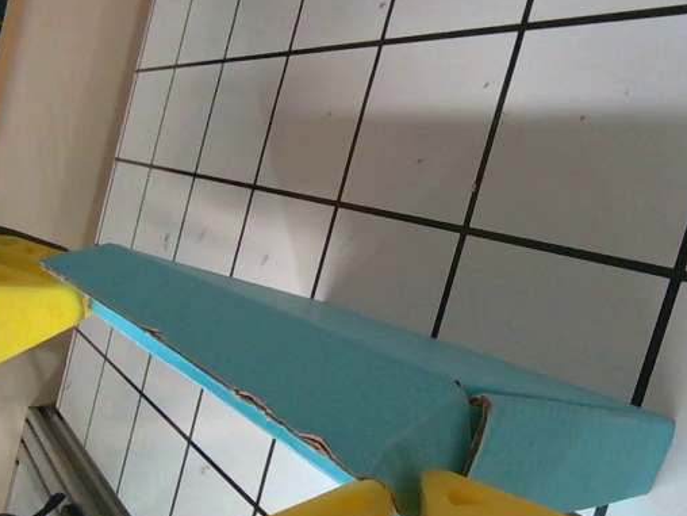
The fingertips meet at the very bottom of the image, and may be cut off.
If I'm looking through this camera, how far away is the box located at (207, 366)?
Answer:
0.12 m
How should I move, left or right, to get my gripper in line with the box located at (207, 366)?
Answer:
Left
